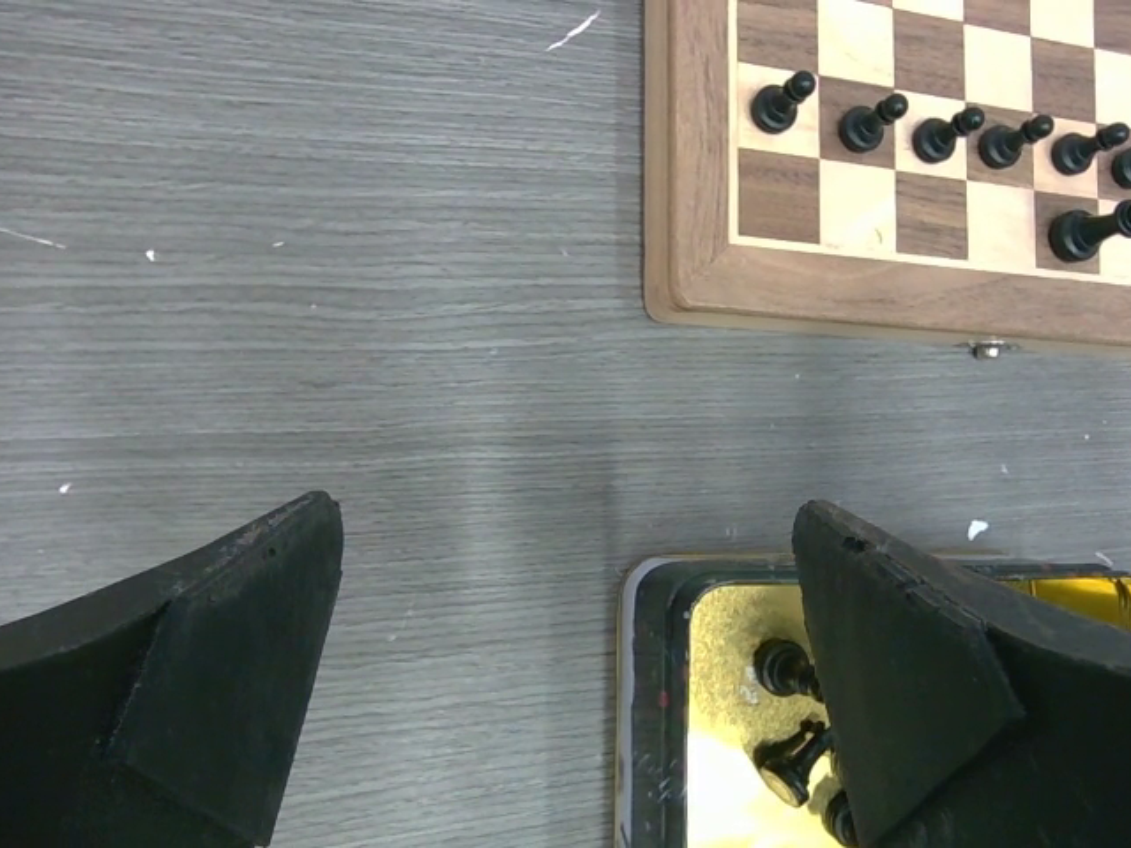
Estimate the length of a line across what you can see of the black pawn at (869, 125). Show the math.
True size ≈ 2.4 cm
Endpoints: (839, 136), (904, 114)
Size in the image = √((904 - 839)² + (136 - 114)²) = 69 px
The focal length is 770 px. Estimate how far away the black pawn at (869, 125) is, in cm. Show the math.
Depth = focal length × true size / size in the image = 770 × 2.4 / 69 = 26.8 cm
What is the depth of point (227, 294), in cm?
23.3
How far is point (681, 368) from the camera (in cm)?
27.0
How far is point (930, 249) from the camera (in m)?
0.270
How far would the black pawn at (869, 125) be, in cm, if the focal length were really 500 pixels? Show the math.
Depth = focal length × true size / size in the image = 500 × 2.4 / 69 = 17.4 cm
